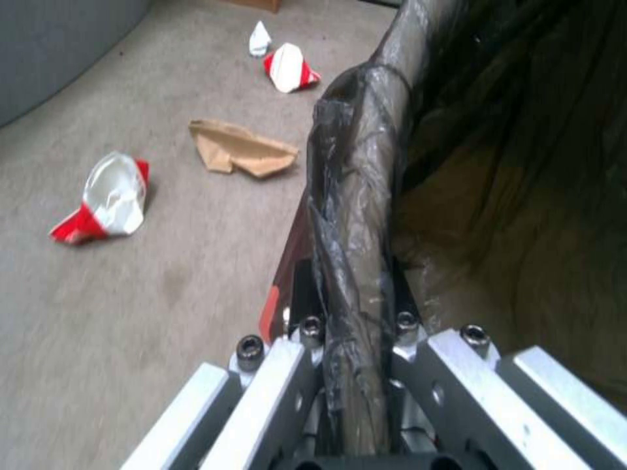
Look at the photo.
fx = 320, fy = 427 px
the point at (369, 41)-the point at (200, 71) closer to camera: The point at (200, 71)
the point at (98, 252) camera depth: 46.8 cm
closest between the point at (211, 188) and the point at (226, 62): The point at (211, 188)
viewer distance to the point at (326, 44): 108.1 cm
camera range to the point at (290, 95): 85.3 cm
